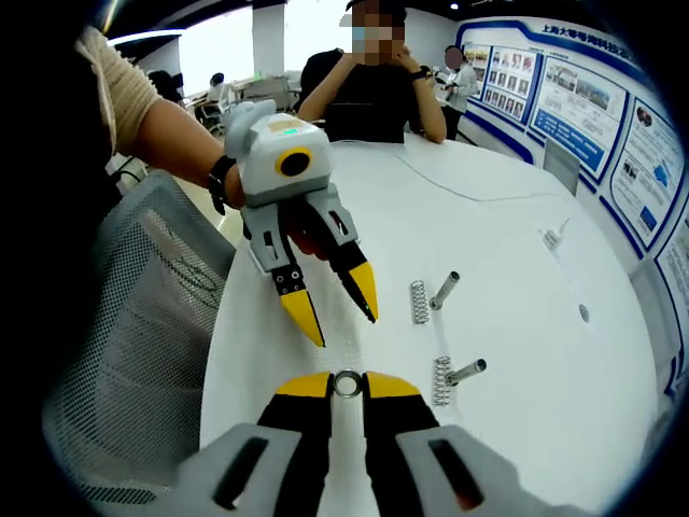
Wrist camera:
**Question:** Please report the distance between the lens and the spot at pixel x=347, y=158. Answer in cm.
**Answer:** Close to 48 cm.

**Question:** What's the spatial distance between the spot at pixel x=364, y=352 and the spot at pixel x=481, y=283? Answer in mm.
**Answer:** Roughly 189 mm in a straight line.

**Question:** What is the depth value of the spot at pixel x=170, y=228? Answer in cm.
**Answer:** It's about 21 cm away.

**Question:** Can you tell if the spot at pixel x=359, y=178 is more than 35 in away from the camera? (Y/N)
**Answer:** N

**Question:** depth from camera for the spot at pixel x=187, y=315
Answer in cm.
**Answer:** It's 24 cm away.

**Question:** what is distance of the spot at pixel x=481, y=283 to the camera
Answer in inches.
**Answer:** Around 11 in.

